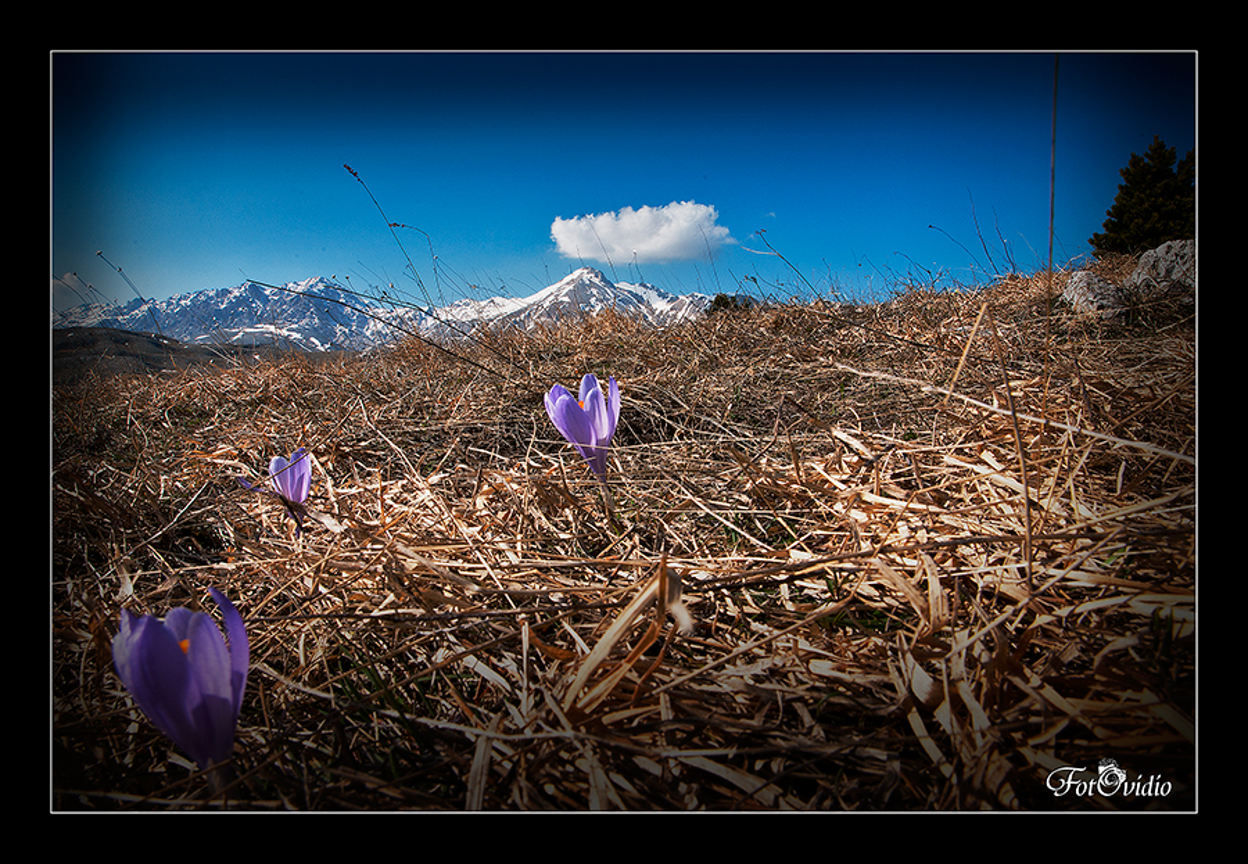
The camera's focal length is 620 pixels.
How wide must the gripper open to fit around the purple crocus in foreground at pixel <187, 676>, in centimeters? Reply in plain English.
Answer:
The purple crocus in foreground at pixel <187, 676> measures 3.3 cm across.
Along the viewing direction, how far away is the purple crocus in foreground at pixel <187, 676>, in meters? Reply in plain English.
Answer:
The z-distance from the camera to the purple crocus in foreground at pixel <187, 676> is 0.163 m.
